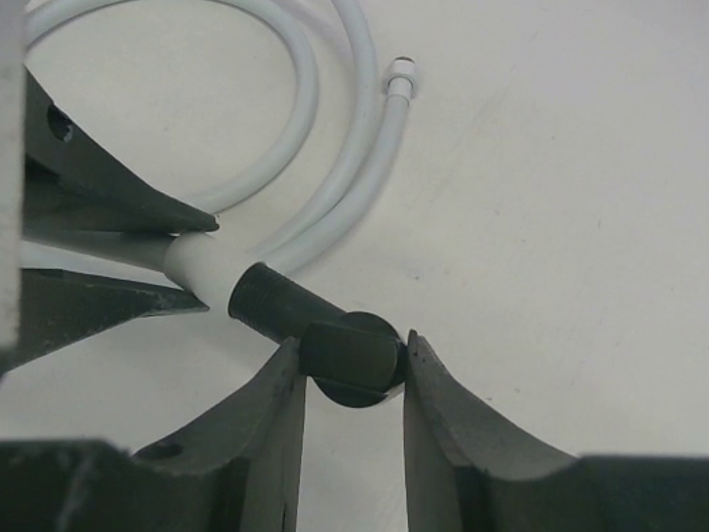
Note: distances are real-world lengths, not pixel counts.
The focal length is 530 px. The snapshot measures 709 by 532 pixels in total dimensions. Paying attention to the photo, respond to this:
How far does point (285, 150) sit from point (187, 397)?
0.159 meters

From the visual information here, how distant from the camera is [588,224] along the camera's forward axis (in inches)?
12.95

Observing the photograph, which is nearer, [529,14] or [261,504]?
[261,504]

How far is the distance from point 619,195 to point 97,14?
383 mm

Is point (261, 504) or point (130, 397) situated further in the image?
point (130, 397)

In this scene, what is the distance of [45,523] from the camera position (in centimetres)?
3.1

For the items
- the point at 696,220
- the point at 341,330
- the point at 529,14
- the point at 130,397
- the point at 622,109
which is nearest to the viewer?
the point at 341,330

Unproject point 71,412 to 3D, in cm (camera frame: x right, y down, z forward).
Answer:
(-14.1, 7.3, 26.2)

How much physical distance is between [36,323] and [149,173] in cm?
23.2

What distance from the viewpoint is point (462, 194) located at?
333mm

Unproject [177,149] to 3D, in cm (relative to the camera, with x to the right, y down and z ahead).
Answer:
(-11.0, -7.3, 33.5)

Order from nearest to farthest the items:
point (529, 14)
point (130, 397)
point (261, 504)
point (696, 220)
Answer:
point (261, 504) → point (130, 397) → point (696, 220) → point (529, 14)

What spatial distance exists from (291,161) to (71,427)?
0.194 m

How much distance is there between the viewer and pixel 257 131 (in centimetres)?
34.5

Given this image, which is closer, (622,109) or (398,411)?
(398,411)

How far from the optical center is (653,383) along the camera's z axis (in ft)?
0.944

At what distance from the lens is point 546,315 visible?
30.0cm

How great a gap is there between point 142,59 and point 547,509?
40.0cm

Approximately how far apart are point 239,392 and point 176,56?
33.3 cm

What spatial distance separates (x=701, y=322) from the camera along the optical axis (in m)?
0.306

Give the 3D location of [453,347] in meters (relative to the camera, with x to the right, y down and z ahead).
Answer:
(0.054, 0.044, 0.289)

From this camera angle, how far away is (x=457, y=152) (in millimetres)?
347

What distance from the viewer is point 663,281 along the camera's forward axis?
31.6 centimetres
